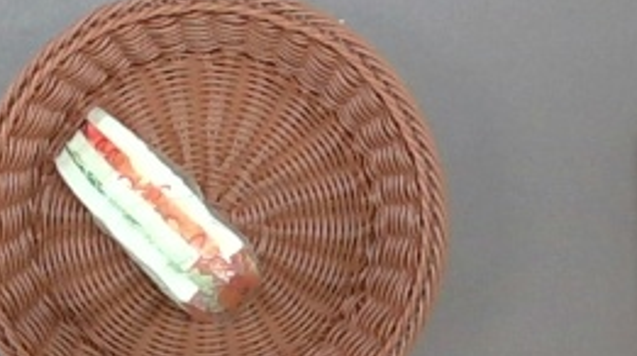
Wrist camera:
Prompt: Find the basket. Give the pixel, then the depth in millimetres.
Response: (352,337), 610 millimetres

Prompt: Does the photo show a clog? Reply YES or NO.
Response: NO

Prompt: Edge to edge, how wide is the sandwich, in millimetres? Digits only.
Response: 50

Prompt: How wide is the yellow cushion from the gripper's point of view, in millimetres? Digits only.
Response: No yellow cushion in this image

